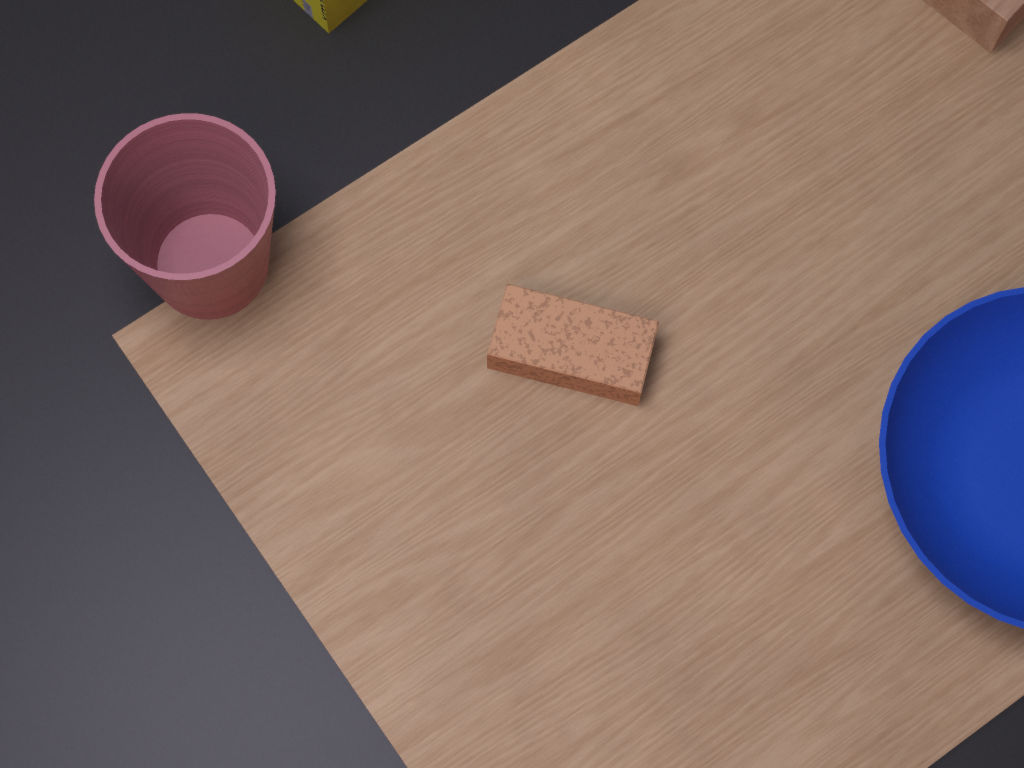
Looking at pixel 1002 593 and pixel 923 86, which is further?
pixel 923 86

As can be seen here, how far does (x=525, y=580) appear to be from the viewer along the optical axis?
35.72 inches

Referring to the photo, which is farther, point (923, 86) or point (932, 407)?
point (923, 86)

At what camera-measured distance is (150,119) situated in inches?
38.47

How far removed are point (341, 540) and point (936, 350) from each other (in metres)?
0.290

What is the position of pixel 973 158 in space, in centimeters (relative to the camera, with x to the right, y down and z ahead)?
(22.9, -11.2, 97.5)

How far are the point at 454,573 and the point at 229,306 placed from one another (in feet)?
0.540

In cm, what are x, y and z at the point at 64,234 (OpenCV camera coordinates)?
(-21.8, -7.3, 95.8)

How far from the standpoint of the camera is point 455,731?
0.886m

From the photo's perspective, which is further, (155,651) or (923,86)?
(923,86)

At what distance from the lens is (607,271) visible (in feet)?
3.130

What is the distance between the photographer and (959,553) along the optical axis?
901 millimetres

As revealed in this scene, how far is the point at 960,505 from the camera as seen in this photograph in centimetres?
91.7

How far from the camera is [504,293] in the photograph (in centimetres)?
92.6

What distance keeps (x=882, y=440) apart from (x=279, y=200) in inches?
12.35

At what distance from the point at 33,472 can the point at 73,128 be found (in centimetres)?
17.7

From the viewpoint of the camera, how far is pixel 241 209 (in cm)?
94.2
